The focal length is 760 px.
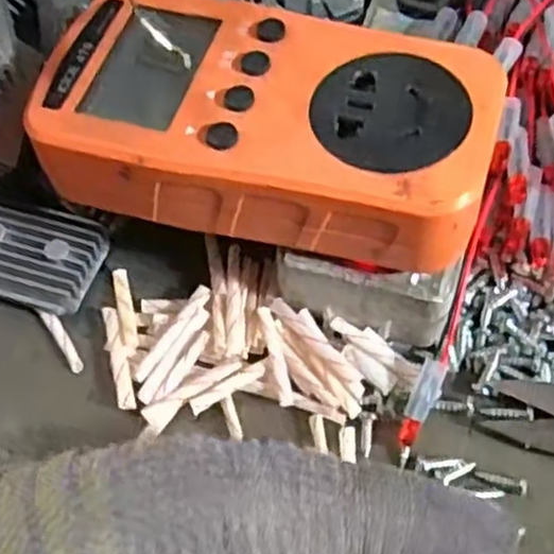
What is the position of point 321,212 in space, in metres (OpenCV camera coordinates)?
(0.012, -0.017, 0.200)

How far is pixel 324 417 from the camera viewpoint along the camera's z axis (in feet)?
0.748

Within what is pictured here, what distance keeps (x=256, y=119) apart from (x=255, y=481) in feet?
0.390

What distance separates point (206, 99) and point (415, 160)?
0.060 m

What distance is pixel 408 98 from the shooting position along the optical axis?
0.206 meters

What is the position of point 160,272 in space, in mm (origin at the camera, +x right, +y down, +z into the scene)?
(-41, -2, 264)

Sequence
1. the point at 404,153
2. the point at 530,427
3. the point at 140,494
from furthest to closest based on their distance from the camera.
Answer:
the point at 530,427 > the point at 404,153 > the point at 140,494

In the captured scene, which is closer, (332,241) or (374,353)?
(332,241)

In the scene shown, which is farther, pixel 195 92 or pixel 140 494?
pixel 195 92

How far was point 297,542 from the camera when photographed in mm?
108

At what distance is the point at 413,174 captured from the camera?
0.191 metres

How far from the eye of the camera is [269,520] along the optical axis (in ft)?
0.355

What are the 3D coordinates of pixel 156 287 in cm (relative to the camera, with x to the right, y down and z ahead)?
(-4.1, 0.3, 25.8)

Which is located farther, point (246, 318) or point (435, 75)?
point (246, 318)

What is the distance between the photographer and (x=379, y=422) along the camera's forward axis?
0.227m

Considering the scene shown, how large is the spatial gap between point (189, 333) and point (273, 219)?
0.177 ft

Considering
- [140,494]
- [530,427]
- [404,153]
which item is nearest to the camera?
[140,494]

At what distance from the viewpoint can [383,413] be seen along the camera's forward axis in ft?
0.746

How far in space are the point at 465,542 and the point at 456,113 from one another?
12.3 centimetres

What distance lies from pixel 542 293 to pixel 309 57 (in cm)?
10.0

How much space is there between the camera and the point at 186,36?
22.3cm

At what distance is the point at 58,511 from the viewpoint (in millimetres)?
106

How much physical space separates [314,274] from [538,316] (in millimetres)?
72
